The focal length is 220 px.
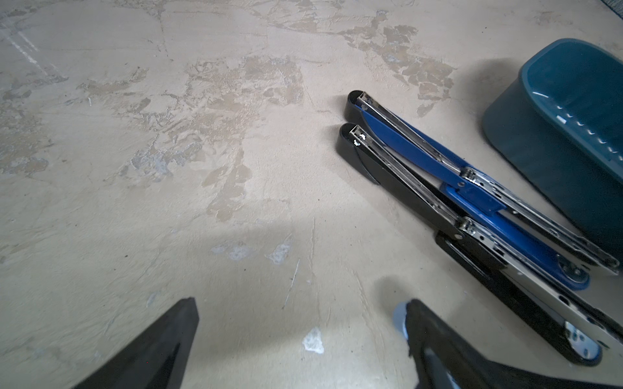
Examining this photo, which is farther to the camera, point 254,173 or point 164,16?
point 164,16

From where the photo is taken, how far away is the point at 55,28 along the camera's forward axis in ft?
0.905

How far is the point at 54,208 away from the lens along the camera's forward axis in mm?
194

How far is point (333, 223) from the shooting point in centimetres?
21.4

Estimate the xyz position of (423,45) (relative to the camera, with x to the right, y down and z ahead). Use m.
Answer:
(0.192, -0.204, 0.334)

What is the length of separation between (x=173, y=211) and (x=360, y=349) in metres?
0.197

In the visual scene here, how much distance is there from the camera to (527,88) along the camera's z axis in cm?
21.7

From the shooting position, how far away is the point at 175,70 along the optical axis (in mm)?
267

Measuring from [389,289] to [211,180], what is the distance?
7.61 inches

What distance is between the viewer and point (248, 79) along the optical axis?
0.895ft

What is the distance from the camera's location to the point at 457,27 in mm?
362

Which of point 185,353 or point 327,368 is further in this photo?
point 327,368

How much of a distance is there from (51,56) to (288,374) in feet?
1.343

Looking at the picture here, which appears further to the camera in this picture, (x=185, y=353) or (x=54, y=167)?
(x=54, y=167)

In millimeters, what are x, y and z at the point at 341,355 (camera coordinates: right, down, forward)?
(33, 125, 173)

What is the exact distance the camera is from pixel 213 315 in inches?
6.88

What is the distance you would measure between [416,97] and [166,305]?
349 mm
